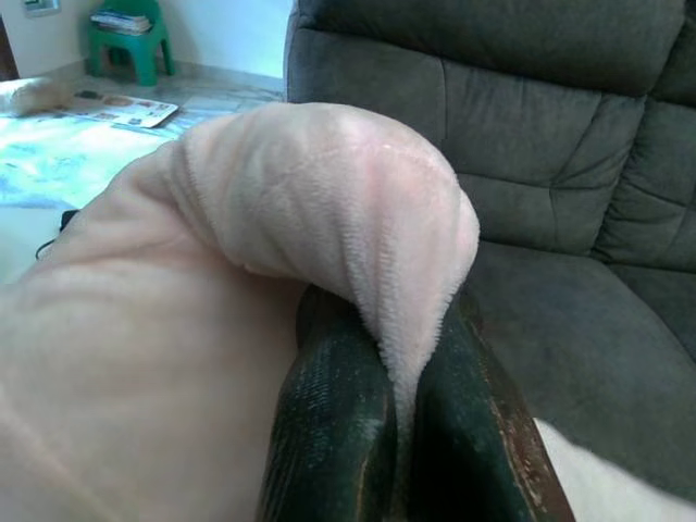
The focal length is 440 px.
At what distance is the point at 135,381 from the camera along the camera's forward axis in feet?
0.335

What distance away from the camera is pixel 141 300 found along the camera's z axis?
0.357 feet

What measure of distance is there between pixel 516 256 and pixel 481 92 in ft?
1.002

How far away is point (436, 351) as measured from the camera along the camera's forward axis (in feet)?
0.198

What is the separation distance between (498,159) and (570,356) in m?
0.385

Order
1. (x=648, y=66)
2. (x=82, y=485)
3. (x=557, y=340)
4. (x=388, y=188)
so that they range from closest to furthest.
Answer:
(x=388, y=188) → (x=82, y=485) → (x=557, y=340) → (x=648, y=66)

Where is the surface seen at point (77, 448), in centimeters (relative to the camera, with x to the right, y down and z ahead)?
(-6.0, 4.2, 9.5)

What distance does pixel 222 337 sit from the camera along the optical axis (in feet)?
0.343

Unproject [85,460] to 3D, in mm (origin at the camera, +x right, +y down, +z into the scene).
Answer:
(-57, 44, 95)

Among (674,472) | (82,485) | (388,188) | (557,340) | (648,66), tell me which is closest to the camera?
(388,188)

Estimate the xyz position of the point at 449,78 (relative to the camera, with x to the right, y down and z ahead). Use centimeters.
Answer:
(17.6, -31.8, 78.1)

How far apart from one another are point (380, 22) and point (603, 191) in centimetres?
53.9

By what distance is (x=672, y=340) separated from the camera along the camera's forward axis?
0.695m

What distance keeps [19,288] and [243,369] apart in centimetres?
6.4

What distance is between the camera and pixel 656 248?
89.0 cm

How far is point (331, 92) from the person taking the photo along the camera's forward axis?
30.31 inches

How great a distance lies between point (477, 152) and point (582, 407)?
0.465 meters

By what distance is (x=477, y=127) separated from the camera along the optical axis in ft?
2.608

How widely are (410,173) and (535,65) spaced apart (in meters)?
0.857

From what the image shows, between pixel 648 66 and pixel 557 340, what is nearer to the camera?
pixel 557 340

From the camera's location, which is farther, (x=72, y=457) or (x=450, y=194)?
(x=72, y=457)

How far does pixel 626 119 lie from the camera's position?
2.755 feet

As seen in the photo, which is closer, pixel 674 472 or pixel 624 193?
pixel 674 472
